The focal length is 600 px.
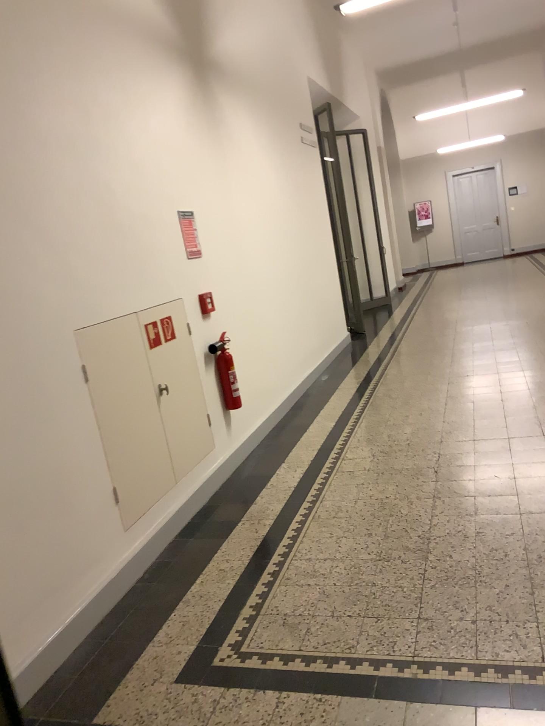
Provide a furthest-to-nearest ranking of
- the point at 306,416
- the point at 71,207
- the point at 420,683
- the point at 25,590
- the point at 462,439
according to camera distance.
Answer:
the point at 306,416 → the point at 462,439 → the point at 71,207 → the point at 25,590 → the point at 420,683

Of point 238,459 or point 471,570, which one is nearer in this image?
point 471,570

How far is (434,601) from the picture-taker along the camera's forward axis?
2.27 meters

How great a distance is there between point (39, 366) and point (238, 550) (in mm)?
1307

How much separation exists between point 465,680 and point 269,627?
29.4 inches

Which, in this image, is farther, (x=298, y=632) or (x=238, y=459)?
(x=238, y=459)

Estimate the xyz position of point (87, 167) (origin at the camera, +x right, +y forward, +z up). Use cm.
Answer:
(-89, 294, 92)

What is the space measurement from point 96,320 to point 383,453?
1981 millimetres

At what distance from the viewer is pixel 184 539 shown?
10.4ft

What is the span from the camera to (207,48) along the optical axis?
182 inches

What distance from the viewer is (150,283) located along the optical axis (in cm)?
342

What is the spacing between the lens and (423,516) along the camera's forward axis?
2936 mm

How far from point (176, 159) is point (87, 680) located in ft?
9.78

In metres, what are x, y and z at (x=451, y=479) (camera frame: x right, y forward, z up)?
(0.98, 3.28, -0.68)

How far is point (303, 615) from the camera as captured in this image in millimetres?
2338

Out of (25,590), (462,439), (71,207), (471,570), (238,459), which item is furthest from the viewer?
(238,459)

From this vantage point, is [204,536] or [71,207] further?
[204,536]

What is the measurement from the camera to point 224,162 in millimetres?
4688

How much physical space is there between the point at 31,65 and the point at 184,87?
1.66 m

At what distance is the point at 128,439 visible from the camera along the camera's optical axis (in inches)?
119

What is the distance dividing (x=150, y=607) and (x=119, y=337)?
1.28 meters

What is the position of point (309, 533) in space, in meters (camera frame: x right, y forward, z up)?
(0.19, 3.00, -0.89)

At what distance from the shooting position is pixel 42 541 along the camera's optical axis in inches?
92.7
